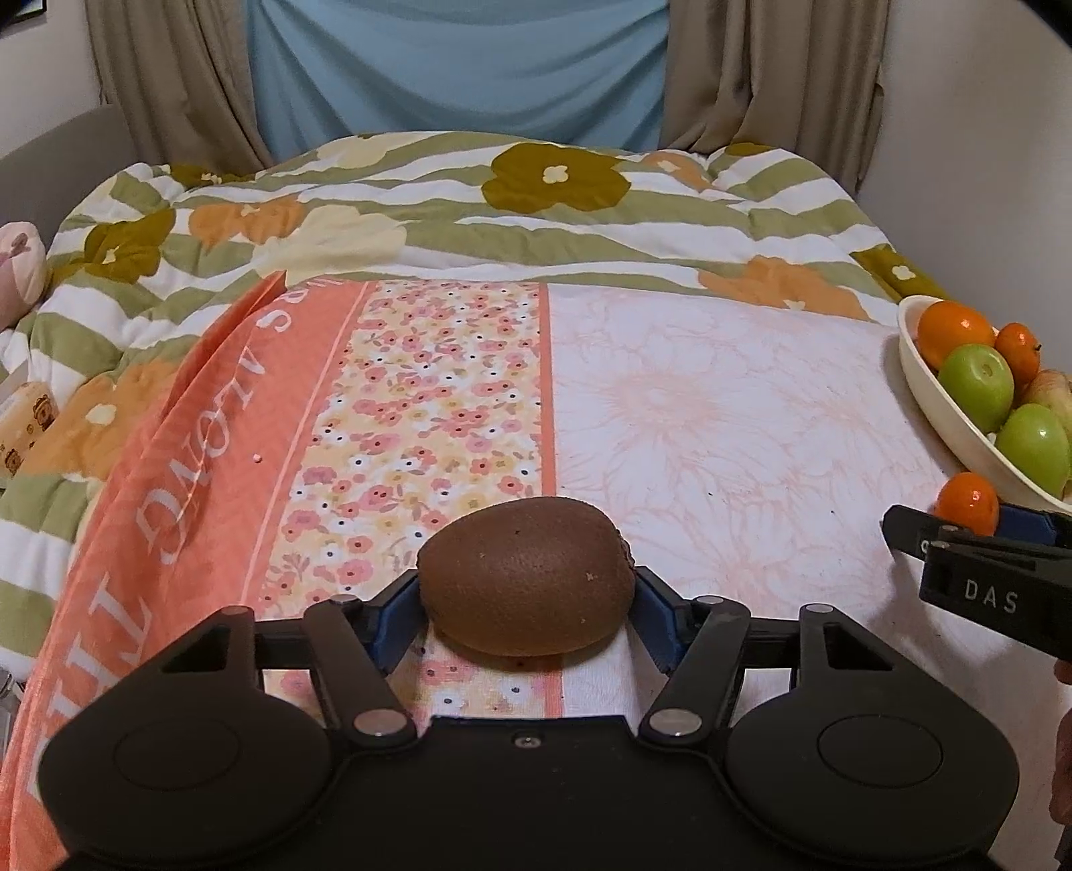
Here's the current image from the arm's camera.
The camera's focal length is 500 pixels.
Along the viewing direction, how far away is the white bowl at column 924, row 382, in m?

0.209

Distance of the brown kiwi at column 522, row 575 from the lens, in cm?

12.7

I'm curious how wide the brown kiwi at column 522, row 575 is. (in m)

0.060

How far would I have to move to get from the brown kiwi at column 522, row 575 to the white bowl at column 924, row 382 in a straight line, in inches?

9.7

